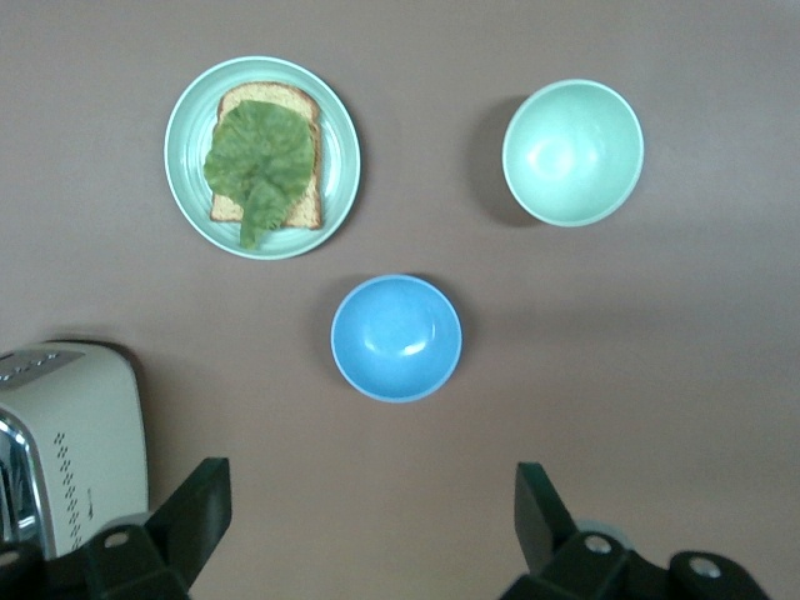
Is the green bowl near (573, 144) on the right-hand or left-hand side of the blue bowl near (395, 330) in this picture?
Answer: Right
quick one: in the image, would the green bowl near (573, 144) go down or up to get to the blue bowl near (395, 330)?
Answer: Down
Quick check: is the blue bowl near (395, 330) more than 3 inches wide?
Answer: Yes
